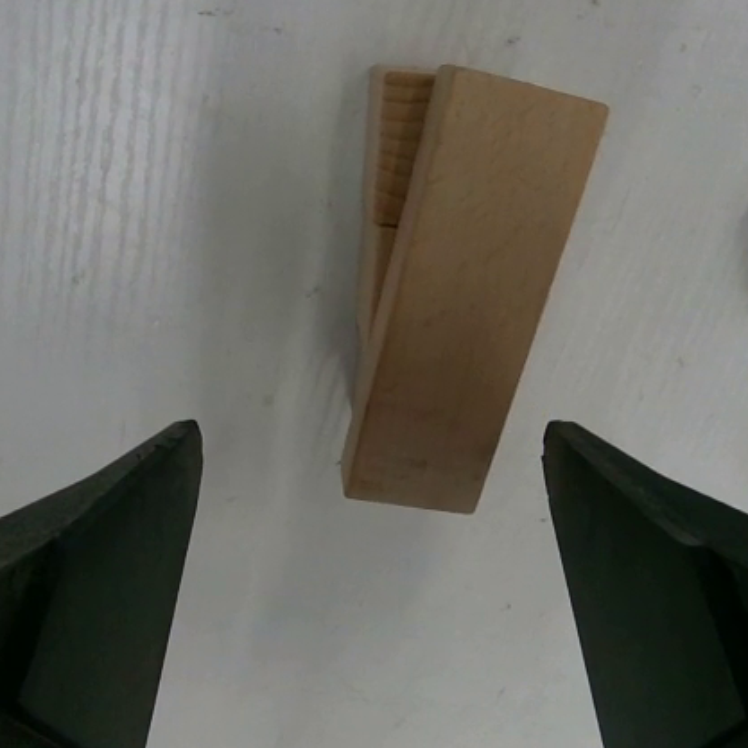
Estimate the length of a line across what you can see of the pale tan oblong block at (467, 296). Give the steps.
True size ≈ 8.7 cm
Edge pixels: (412, 506), (525, 83)
Size in pixels = √((525 − 412)² + (506 − 83)²) = 438 px
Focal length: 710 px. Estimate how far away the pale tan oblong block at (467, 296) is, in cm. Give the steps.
Depth = focal length × true size ÷ size in pixels = 710 × 8.7 ÷ 438 = 14.1 cm
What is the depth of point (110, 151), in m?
0.159
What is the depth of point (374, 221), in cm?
14.5
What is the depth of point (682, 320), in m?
0.193
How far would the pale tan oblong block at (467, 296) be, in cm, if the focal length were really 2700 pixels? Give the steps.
Depth = focal length × true size ÷ size in pixels = 2700 × 8.7 ÷ 438 = 53.6 cm
